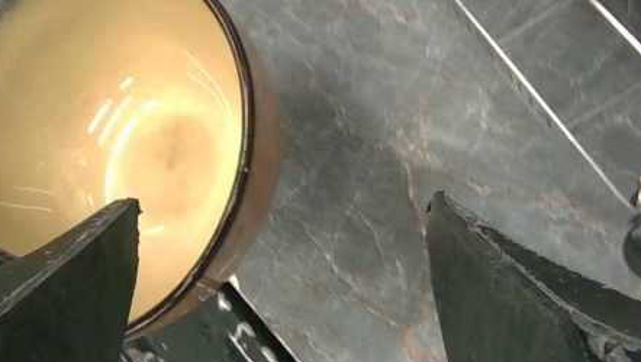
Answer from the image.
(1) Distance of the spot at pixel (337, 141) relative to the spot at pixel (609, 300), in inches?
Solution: About 7.9 in, straight-line.
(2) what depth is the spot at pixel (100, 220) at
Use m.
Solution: The depth is 0.122 m.
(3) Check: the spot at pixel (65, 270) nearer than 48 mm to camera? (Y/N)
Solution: N
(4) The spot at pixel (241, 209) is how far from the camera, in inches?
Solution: The spot at pixel (241, 209) sits about 6.8 in away.
